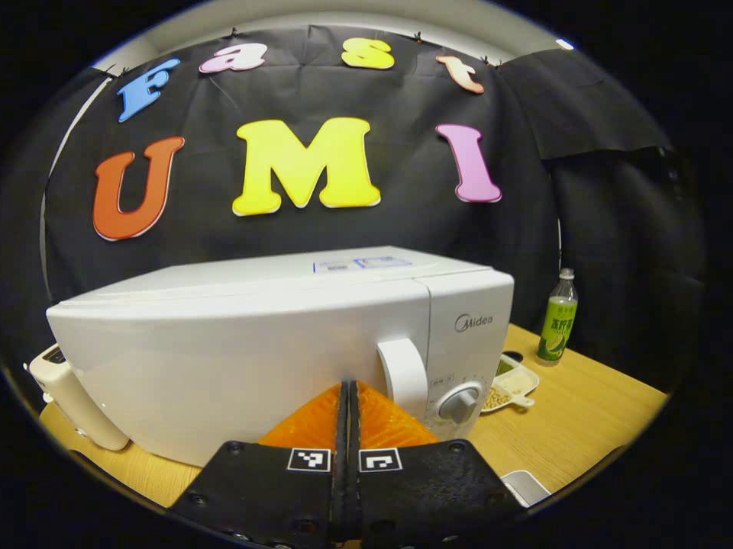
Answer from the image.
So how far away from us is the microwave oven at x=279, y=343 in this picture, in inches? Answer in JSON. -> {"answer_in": 4.5}
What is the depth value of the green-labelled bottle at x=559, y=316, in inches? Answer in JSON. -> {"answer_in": 12.2}
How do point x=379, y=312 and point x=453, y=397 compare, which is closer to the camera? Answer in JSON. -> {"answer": "point x=379, y=312"}
